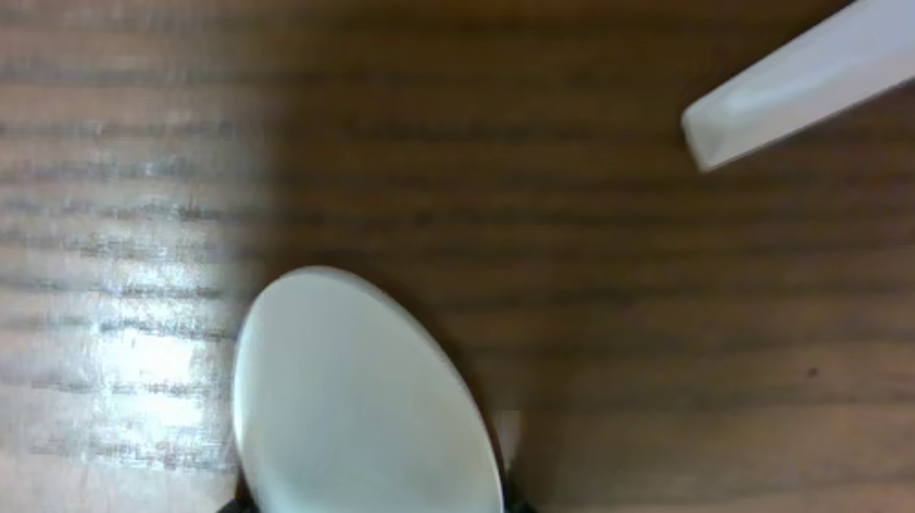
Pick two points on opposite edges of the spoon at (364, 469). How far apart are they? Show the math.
Real size ≈ 3.5 cm
Edges: (263, 512), (482, 421)
Size in the image = √((482 - 263)² + (512 - 421)²) = 237 px
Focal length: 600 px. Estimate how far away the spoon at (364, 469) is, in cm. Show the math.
Distance from the camera = focal length · real size / size in the image = 600 · 3.5 / 237 = 8.9 cm
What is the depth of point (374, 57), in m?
0.07
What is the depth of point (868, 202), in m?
0.07
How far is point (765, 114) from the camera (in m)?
0.07
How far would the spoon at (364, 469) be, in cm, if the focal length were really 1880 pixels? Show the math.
Distance from the camera = focal length · real size / size in the image = 1880 · 3.5 / 237 = 27.8 cm
